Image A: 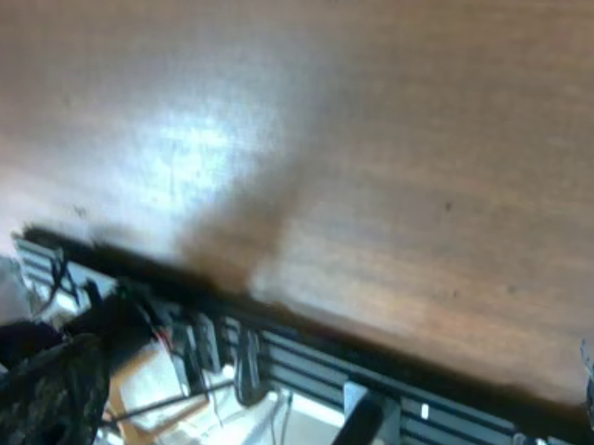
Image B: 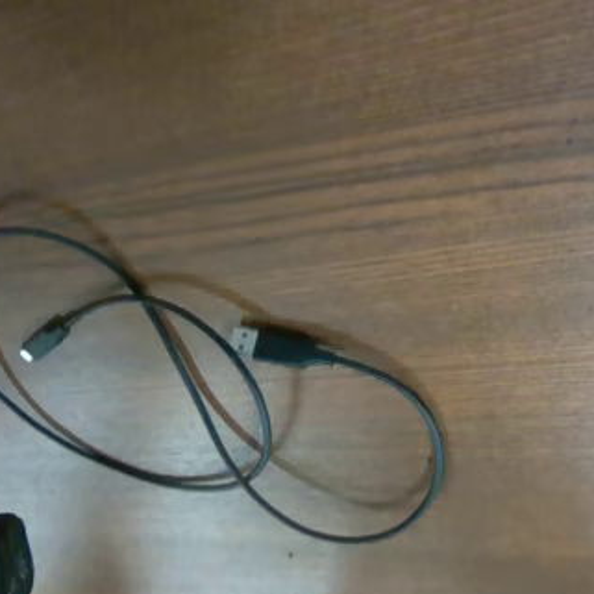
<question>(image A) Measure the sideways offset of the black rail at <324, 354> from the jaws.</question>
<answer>Looks like 23mm to the left.</answer>
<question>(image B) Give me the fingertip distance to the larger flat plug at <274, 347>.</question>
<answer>It's 183mm.</answer>
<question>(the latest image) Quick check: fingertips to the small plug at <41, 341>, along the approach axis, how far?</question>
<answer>Approx. 215mm.</answer>
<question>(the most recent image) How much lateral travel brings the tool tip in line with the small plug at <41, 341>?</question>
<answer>About 152mm to the left, I think.</answer>
